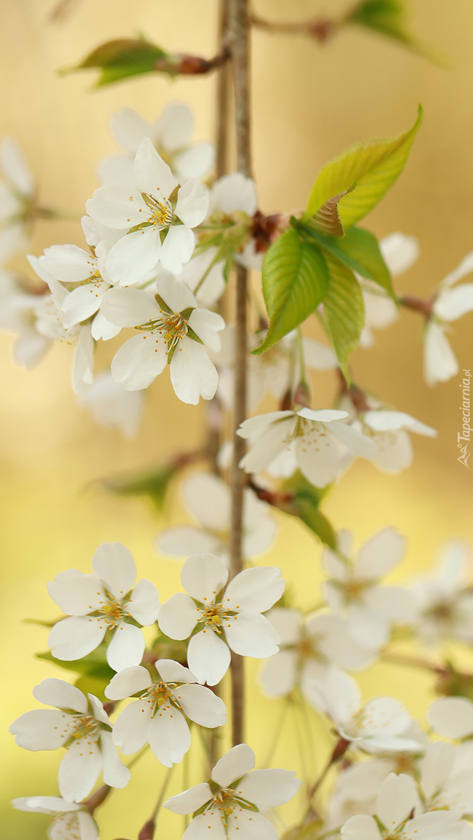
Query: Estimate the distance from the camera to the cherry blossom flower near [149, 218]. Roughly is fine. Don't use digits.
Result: twenty centimetres
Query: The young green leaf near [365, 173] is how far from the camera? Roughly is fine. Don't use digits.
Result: twenty-one centimetres
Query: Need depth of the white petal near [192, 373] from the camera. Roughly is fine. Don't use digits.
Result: twenty centimetres
